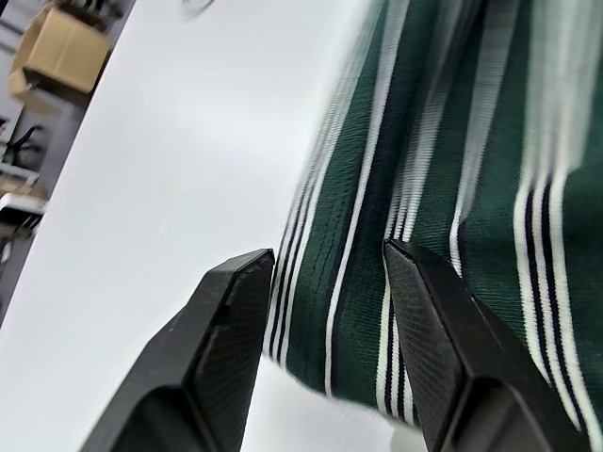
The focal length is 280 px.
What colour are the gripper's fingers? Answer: Black.
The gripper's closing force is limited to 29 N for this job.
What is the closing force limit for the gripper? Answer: 29 N.
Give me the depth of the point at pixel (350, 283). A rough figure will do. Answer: About 4 inches
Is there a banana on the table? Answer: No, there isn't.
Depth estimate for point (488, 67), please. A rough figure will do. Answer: About 4 inches
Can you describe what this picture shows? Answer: Two gripper fingers are at a piece of striped fabric lying on a smooth, pale surface, with some clutter off to the side in the background.
